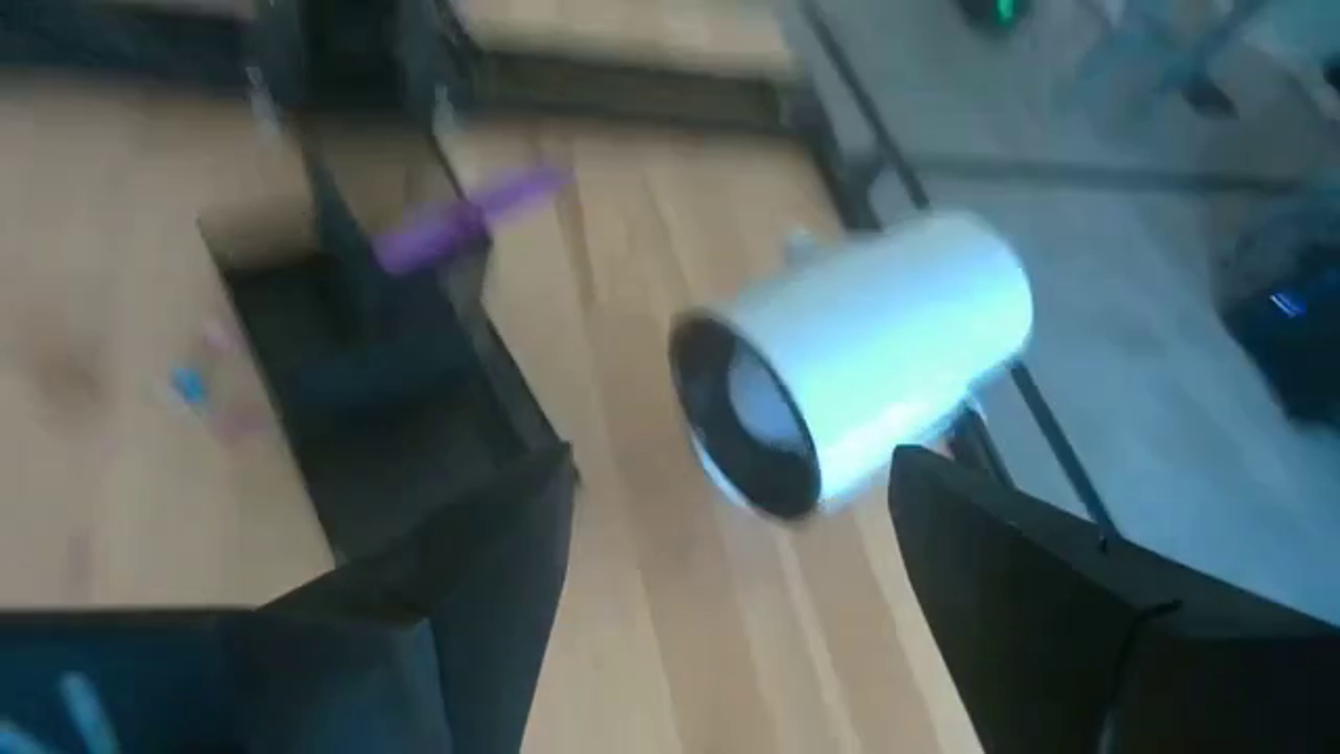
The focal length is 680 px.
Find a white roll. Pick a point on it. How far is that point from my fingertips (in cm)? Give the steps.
Where the fingertips would meet: at (732, 487), depth ≈ 10.9 cm
White roll: at (859, 357), depth ≈ 27.5 cm
Forward = object depth - fingertip depth = 27.5 - 10.9 = 16.6 cm
Right of the fingertips ≈ 6.8 cm
Down from the fingertips ≈ -2.5 cm
Straight-line distance = √(forward² + right² + down²) = √(16.6² + 6.8² + (-2.5)²) = 18.1 cm
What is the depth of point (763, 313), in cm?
28.6
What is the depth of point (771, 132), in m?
0.577
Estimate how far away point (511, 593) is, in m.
0.077
